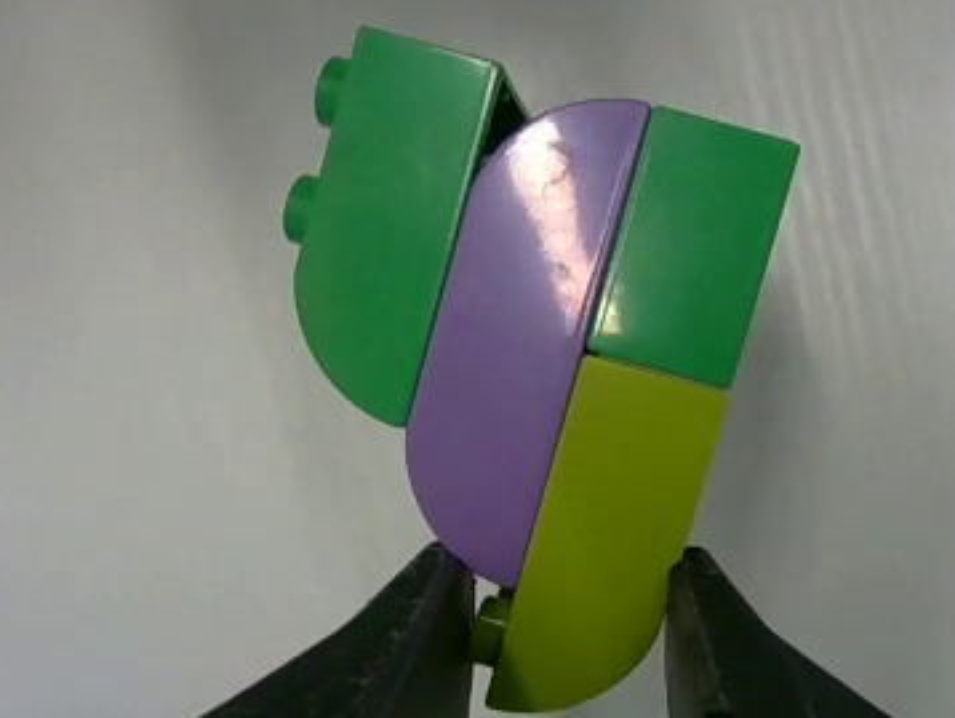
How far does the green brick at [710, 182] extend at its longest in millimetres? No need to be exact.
31 millimetres.
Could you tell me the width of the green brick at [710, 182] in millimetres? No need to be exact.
18 millimetres.
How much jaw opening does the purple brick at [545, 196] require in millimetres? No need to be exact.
19 millimetres.
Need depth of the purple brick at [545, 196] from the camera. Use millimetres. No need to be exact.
129 millimetres.
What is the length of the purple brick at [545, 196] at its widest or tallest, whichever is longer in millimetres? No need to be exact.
57 millimetres.
